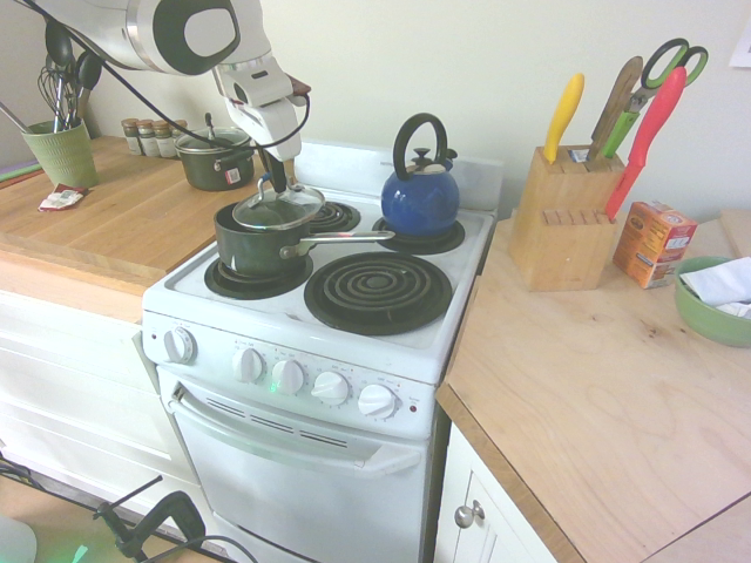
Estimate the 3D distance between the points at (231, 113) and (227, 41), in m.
0.205
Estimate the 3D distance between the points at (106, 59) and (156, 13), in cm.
14.1
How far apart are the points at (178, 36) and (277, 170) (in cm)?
25.5
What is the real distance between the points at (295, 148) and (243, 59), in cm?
12.4
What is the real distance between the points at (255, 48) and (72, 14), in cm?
19.8
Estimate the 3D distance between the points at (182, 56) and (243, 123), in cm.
19.5
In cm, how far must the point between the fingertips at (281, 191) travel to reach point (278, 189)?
1.5
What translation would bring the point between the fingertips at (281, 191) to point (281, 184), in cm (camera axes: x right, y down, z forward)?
0.4, -0.8, -1.8
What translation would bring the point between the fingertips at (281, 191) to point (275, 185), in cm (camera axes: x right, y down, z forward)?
-0.5, -0.5, -2.3
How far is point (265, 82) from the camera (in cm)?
57.9
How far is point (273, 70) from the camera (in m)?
0.594
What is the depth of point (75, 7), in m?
0.503
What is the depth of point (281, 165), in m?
0.718
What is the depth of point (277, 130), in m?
0.597
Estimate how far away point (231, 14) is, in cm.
52.4
